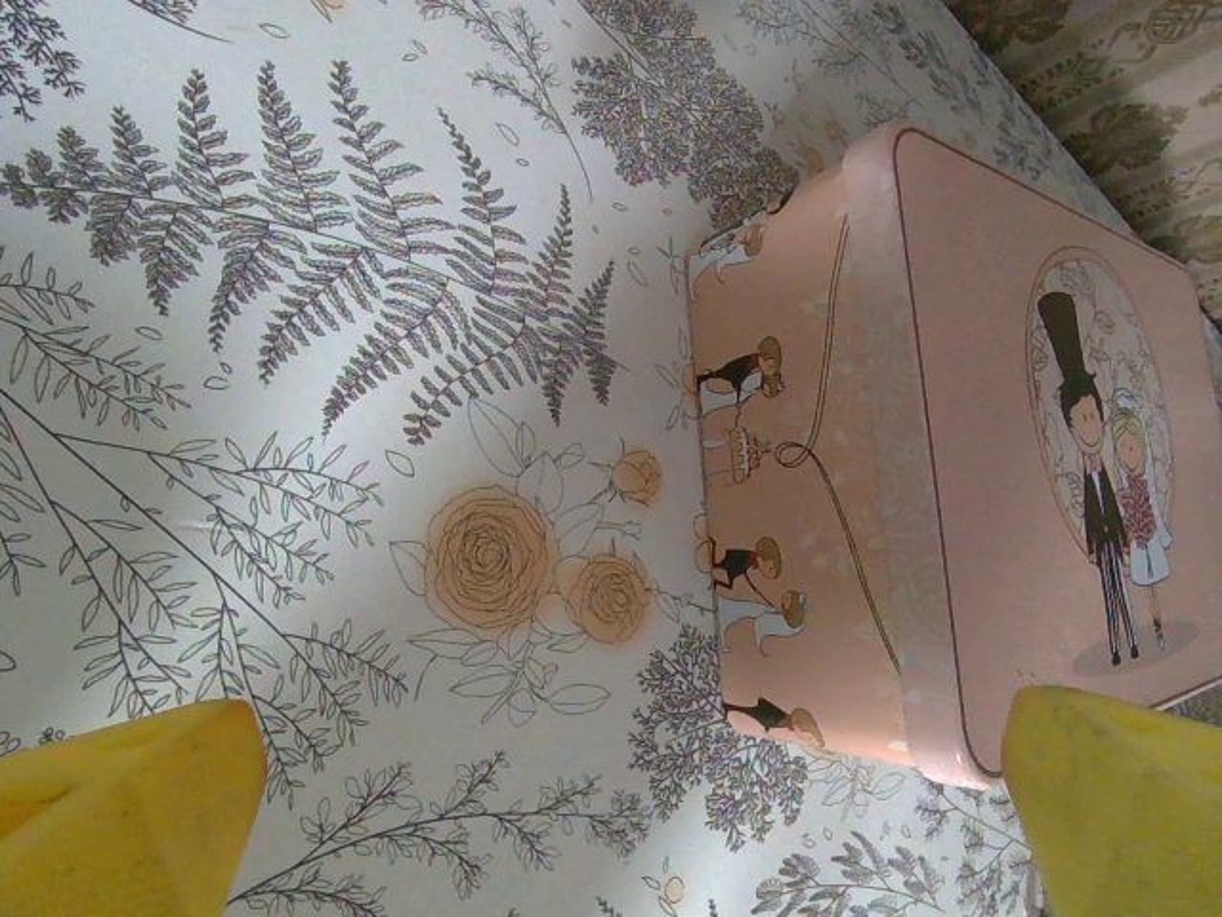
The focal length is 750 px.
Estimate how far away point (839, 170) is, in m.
0.214
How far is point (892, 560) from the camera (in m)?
0.193
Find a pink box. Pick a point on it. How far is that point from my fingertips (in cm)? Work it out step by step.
Where the fingertips would meet: pixel (631, 732), depth ≈ 9.4 cm
Pink box: pixel (955, 438), depth ≈ 19.5 cm
Forward = object depth - fingertip depth = 19.5 - 9.4 = 10.1 cm
Right of the fingertips ≈ 8.7 cm
Down from the fingertips ≈ -4.0 cm
Total distance = √(forward² + right² + down²) = √(10.1² + 8.7² + (-4.0)²) = 13.9 cm
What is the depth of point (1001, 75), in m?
0.455
